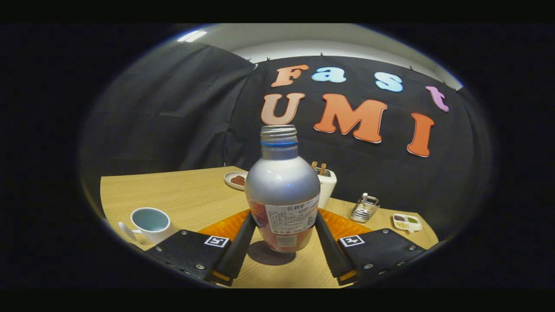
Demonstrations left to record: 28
Depth to the silver bottle located at (282,186), please. Report lengths in centimeters. A rough figure will do.
Answer:
9 centimetres
hey which is further back, the spot at (298,229) or the spot at (259,66)
Answer:
The spot at (259,66)
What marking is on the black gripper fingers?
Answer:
Each has a square black-and-white marker on it.
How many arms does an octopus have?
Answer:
Eight arms
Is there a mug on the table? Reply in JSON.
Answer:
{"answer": "yes"}
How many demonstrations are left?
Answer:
There are 28 demonstrations left to record.
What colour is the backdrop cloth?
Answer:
The backdrop cloth is black.
